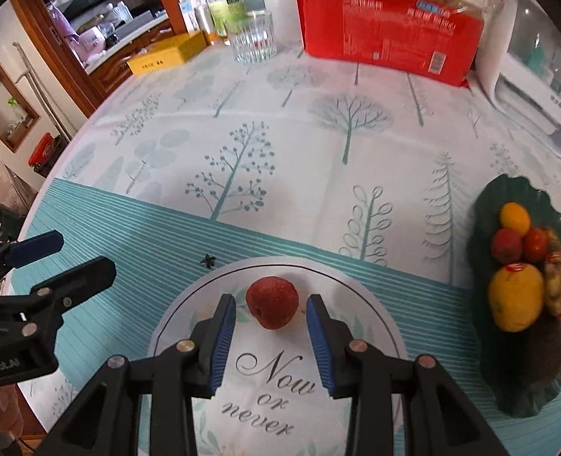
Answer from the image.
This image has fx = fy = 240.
<question>Let me know the depth of point column 427, row 121. Give it in cm. A rough figure will do. Leave out the unit.</question>
<answer>23</answer>
<question>Does point column 175, row 340 lie beyond 30 cm of the camera?</question>
<answer>no</answer>
<question>depth from camera for point column 231, row 322
Give it in cm. A rough figure will do. Leave out the unit.</question>
<answer>11</answer>
<question>Give me the range from the camera to point column 165, row 329. Give it in cm. A rough figure will do. Leave out the unit.</question>
<answer>16</answer>
<question>Estimate the depth separation of point column 140, row 180 relative to point column 384, row 325. Give it in cm. A rough figure will do. Leave out the unit.</question>
<answer>9</answer>
